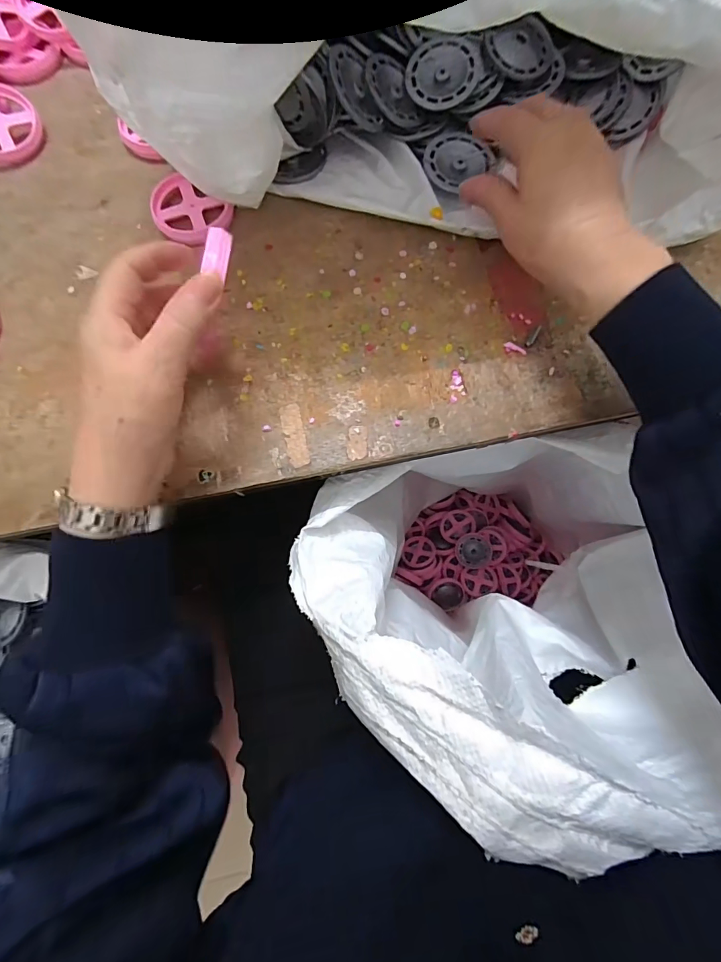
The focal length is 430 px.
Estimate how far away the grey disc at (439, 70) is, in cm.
34.6
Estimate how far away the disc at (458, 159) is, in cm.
35.1
